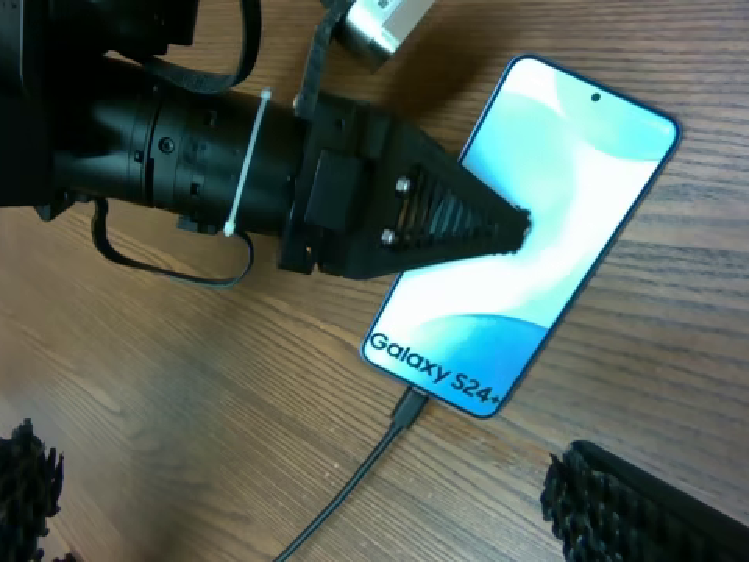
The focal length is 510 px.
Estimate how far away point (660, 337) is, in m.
0.21
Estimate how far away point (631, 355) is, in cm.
21.9
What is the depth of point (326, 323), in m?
0.32
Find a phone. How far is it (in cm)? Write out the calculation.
Location: (571, 147)
Opposite edges: (439, 398), (602, 85)
Span in pixels = √((602 − 439)² + (398 − 85)²) = 353 px
Actual span ≈ 16.5 cm
Depth = focal length × actual span / span in pixels = 510 × 16.5 / 353 = 23.8 cm
